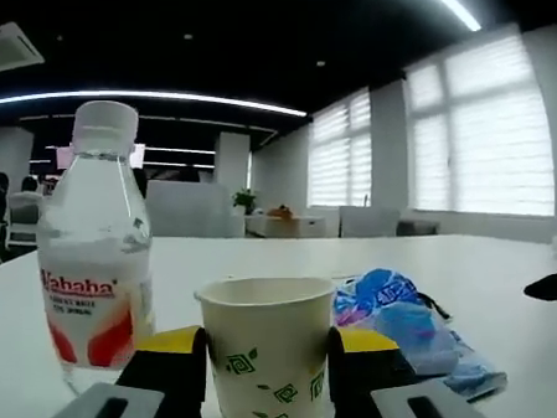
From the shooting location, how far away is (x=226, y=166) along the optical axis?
19.417ft

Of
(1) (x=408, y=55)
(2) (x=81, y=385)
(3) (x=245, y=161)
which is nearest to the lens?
(2) (x=81, y=385)

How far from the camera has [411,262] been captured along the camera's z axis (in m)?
0.655

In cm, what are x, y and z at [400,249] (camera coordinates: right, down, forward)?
(44.8, 15.1, 89.0)

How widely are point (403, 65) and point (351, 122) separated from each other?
1.309 meters

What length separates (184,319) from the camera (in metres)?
0.277

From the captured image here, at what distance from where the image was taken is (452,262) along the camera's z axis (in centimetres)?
64.2

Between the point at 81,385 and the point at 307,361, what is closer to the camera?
the point at 307,361

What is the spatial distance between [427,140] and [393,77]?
110.3cm

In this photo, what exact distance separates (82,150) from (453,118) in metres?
3.070

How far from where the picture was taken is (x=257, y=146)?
21.418 ft

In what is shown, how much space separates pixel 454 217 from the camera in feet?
7.344

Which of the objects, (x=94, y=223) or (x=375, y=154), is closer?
(x=94, y=223)

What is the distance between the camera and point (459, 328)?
242 mm

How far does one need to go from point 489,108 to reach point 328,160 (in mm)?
2961

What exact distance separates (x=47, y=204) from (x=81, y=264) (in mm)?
34

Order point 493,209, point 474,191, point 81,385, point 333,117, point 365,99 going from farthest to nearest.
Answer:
point 333,117 → point 365,99 → point 474,191 → point 493,209 → point 81,385

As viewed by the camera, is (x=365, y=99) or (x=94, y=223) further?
(x=365, y=99)

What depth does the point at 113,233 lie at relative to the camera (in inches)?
3.26

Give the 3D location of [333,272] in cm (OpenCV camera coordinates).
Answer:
(11.9, 13.7, 55.3)

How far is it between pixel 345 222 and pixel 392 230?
52.6cm

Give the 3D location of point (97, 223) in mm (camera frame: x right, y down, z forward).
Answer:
(-67, 6, 81)

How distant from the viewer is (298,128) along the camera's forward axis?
5496 mm
